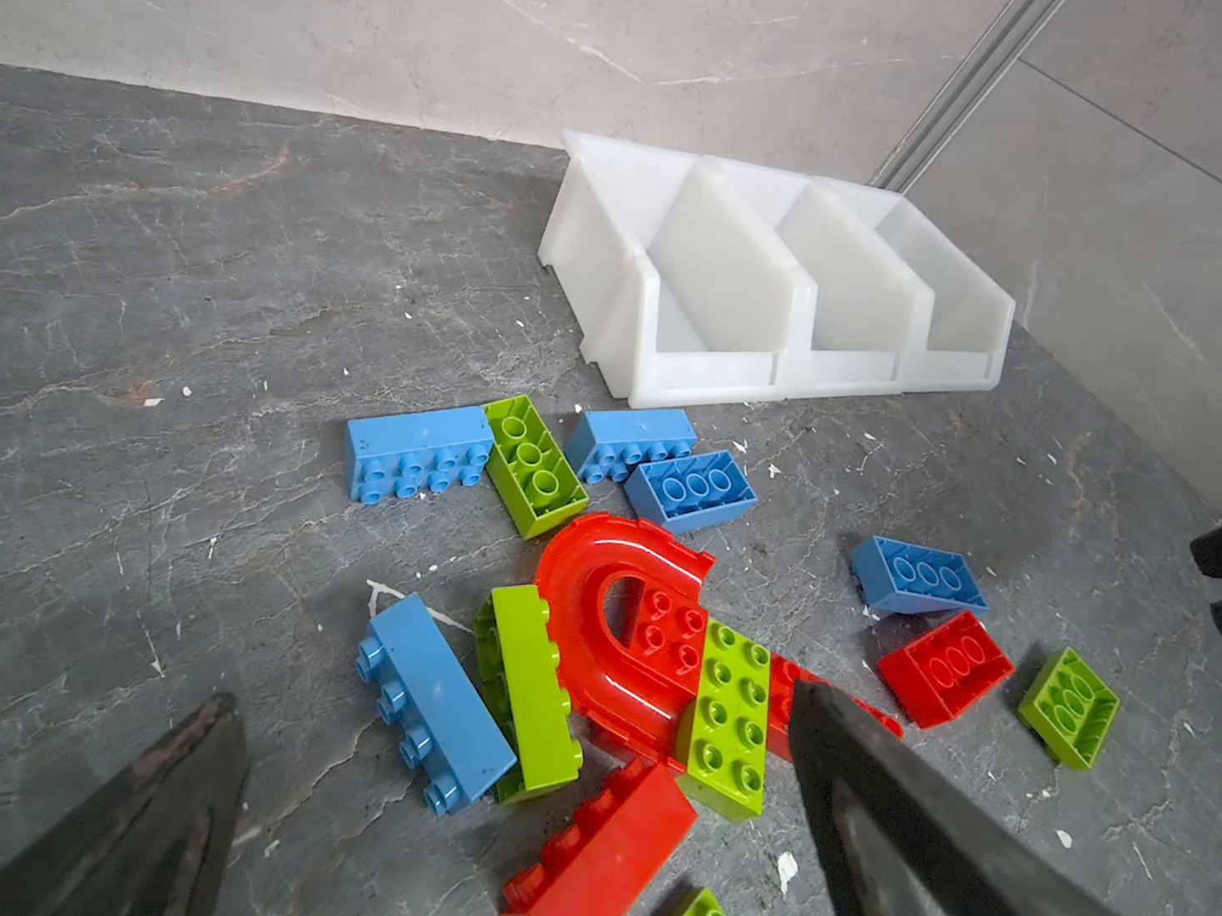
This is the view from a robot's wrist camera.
[request] To put the lime green brick seen at (x=519, y=656) on the opposite side of the small green brick seen at (x=724, y=719) in the camera's view, should it be moved right or left?
[reply] right
[request] Tap the blue brick seen at (x=429, y=701) on its left side, camera view. Does the blue brick seen at (x=429, y=701) end up farther or closer, relative to the small green brick seen at (x=724, y=719)?
[reply] closer
